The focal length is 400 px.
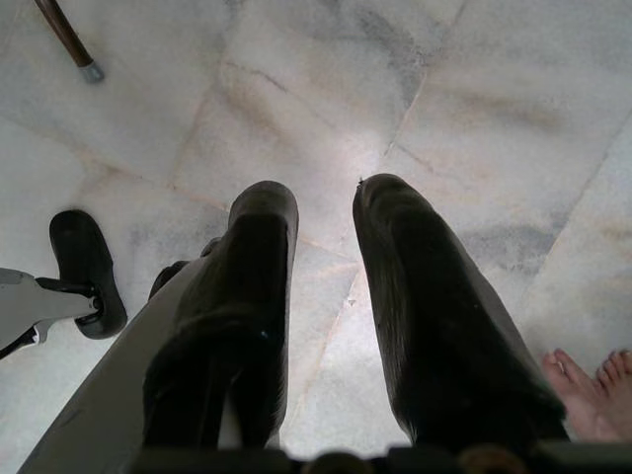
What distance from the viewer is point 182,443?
0.06 metres

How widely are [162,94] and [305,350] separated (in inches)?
17.97

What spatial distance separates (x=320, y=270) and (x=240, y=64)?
33.0 centimetres

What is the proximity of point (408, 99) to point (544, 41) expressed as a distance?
0.23 meters

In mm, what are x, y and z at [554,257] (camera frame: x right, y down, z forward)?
(396, 42, 663)

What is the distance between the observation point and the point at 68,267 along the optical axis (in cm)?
56.6

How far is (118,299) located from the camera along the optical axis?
1.945ft

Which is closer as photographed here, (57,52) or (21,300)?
(21,300)

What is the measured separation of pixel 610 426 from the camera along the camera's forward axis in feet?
2.04

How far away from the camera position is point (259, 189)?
0.293 ft

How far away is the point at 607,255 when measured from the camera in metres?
0.67

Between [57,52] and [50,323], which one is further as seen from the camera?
[57,52]

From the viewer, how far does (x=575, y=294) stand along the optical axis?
673 mm

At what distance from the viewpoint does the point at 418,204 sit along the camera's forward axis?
77mm

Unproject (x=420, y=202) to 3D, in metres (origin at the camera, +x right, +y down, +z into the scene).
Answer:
(0.020, -0.006, 0.078)

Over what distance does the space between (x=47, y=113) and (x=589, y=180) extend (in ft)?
2.76

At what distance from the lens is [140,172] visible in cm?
60.1

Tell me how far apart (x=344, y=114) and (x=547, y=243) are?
39.7 cm

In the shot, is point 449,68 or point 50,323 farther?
point 449,68

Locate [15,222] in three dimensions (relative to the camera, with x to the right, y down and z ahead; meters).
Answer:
(-0.430, -0.013, 0.568)

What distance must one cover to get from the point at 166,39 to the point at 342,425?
2.163 feet
